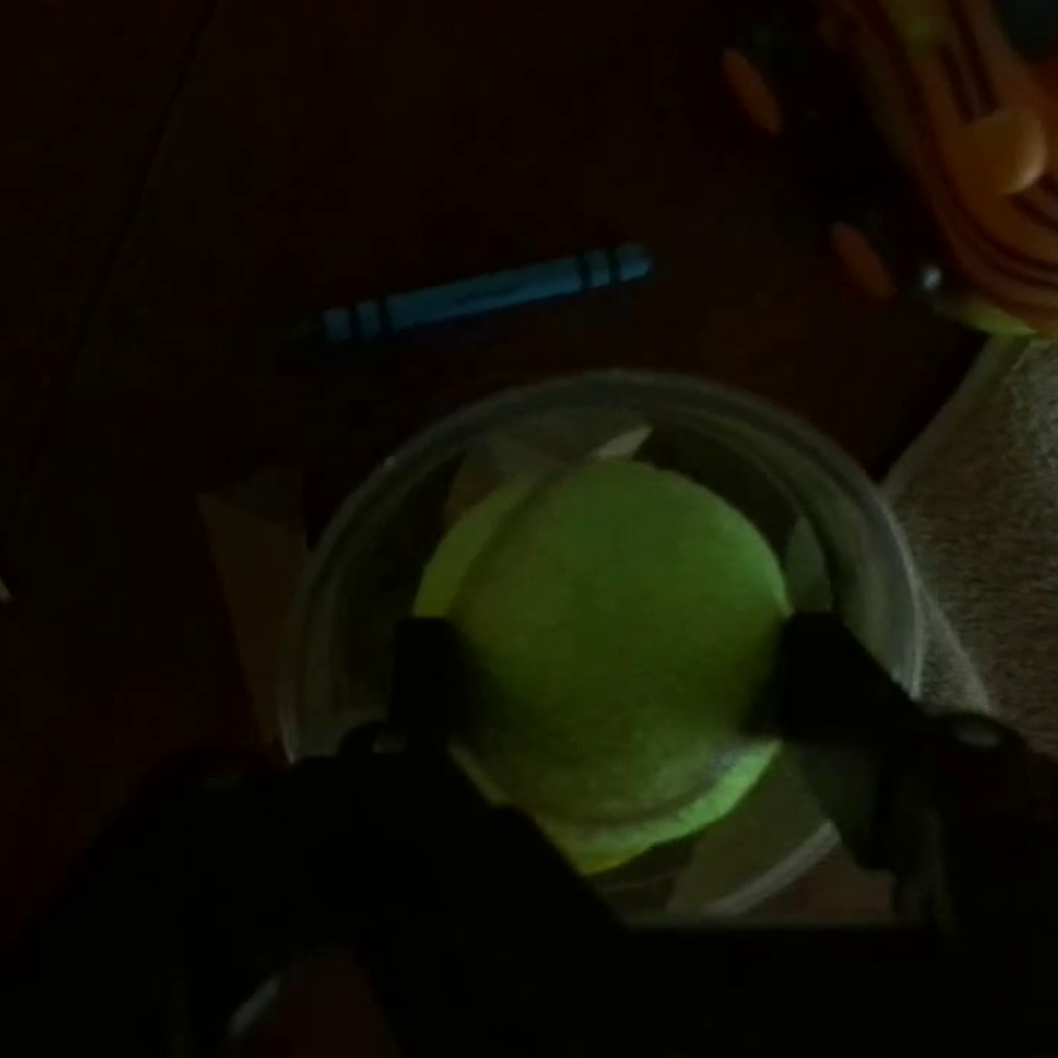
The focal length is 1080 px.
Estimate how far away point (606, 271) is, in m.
0.242
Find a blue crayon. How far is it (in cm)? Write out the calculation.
Pixel: (559, 276)
Edge pixels: (319, 330), (646, 257)
Apparent span = √((646 − 319)² + (330 − 257)²) = 335 px
Physical span ≈ 7.5 cm
Distance = focal length × physical span ÷ apparent span = 1080 × 7.5 ÷ 335 = 24.2 cm
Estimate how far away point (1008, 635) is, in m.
0.267
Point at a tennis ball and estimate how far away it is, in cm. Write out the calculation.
Pixel: (604, 578)
Edge pixels: (562, 472), (672, 837)
Apparent span = √((672 − 562)² + (837 − 472)²) = 381 px
Physical span ≈ 5.6 cm
Distance = focal length × physical span ÷ apparent span = 1080 × 5.6 ÷ 381 = 15.9 cm
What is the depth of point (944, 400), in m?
0.256
